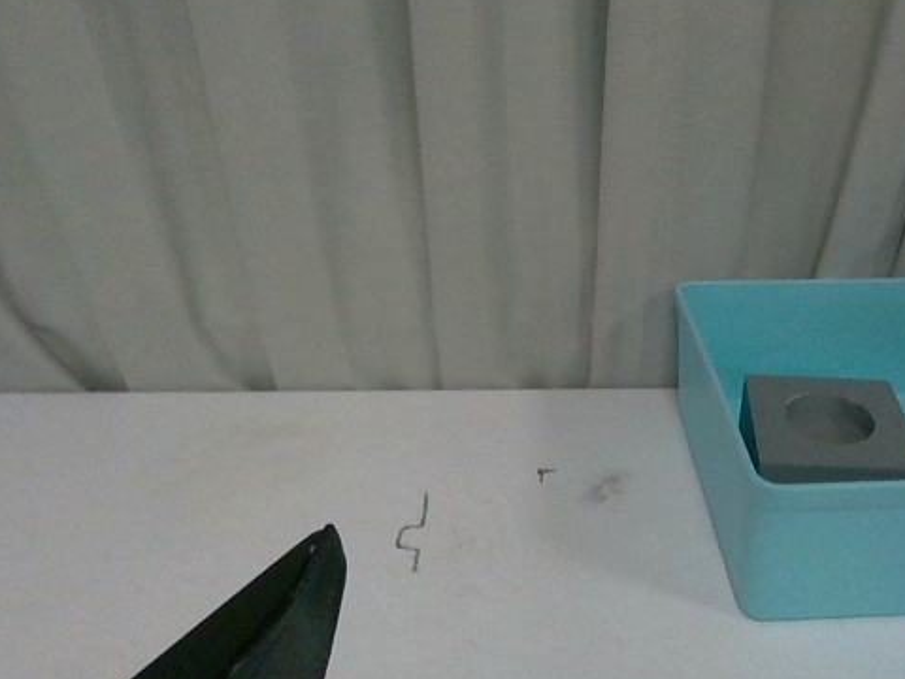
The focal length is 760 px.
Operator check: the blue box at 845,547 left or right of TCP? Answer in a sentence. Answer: It's right for the blue box at 845,547.
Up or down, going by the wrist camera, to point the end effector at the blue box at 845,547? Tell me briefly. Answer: Down, in its own frame.
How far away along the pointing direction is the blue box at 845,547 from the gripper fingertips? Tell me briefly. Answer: About 20.7 cm, forward only.
